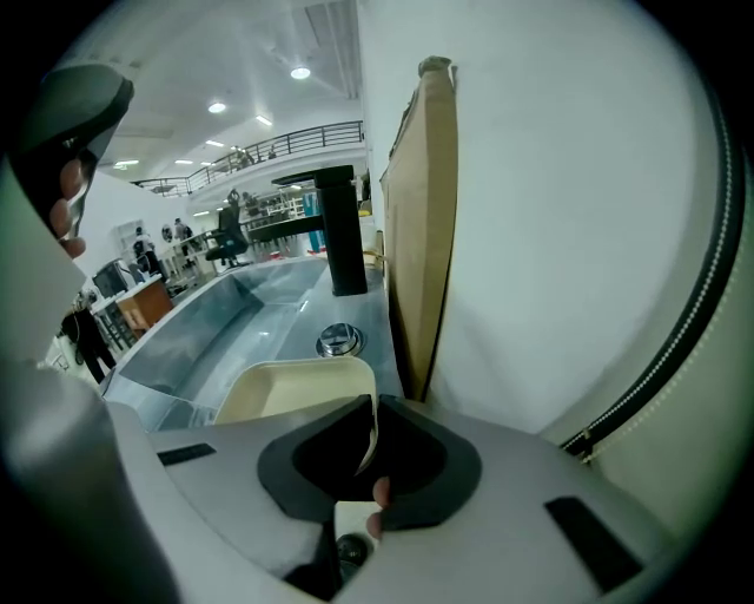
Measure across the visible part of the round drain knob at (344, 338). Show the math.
Real span ≈ 4.8 cm
Edges: (317, 340), (364, 338)
Apparent span = √((364 − 317)² + (340 − 338)²) = 47 px
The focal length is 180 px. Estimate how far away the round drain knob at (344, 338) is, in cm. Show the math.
Distance from the camera = focal length × real span ÷ apparent span = 180 × 4.8 ÷ 47 = 18.4 cm
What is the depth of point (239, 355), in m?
0.335
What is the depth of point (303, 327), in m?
0.206
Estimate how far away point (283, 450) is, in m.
0.046
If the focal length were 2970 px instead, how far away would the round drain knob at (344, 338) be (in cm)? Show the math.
Distance from the camera = focal length × real span ÷ apparent span = 2970 × 4.8 ÷ 47 = 303.3 cm
